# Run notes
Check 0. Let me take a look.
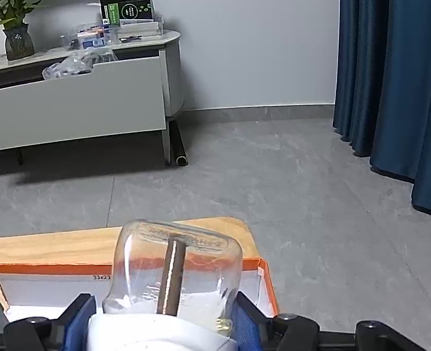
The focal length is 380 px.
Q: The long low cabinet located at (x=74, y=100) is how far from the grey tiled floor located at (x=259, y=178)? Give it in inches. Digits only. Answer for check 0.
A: 25.1
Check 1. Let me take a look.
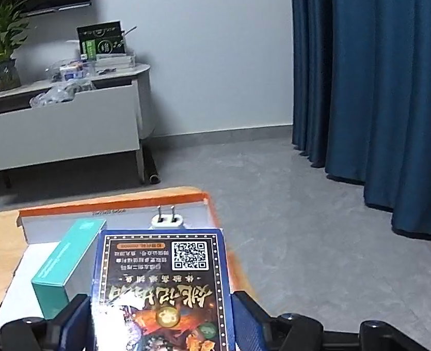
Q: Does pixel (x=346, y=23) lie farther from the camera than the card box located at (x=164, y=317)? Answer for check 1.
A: Yes.
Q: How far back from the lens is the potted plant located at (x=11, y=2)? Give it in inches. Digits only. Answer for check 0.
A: 42.3
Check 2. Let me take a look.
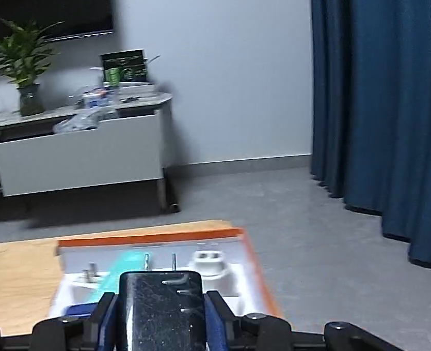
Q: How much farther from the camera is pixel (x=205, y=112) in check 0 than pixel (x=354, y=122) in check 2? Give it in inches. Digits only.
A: 10.8
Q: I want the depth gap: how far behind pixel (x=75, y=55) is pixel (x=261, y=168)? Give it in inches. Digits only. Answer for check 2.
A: 12.5
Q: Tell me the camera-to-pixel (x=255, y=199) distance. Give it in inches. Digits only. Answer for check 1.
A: 52.8
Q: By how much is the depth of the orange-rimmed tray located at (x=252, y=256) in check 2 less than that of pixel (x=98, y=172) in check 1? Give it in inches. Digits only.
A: 47.2
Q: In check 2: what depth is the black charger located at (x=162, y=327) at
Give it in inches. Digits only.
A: 4.4
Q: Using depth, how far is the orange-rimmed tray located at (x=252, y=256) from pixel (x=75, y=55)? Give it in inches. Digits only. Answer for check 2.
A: 58.3
